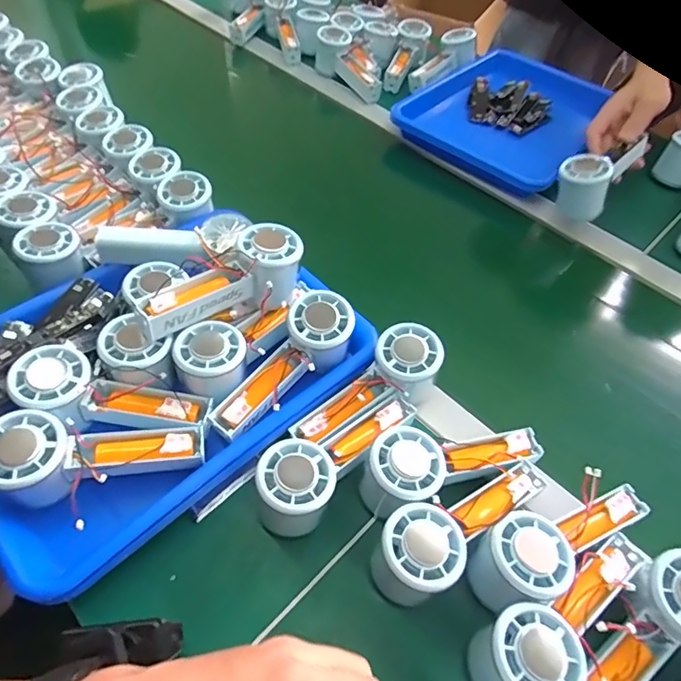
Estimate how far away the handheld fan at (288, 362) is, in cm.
44.5
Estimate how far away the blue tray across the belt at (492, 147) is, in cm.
80.6
